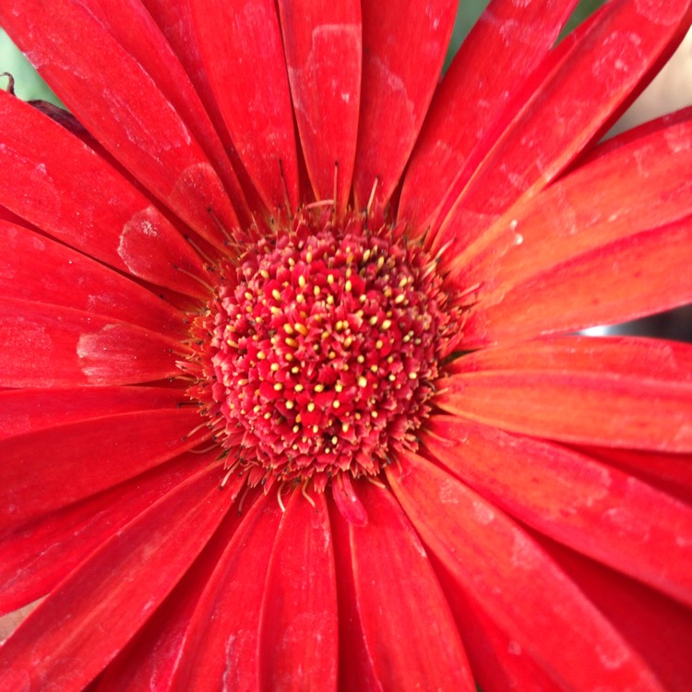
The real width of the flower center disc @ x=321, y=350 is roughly 2.6 cm.
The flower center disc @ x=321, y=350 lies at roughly 9.3 cm from the camera.
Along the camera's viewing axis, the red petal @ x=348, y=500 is 8.9 cm out.
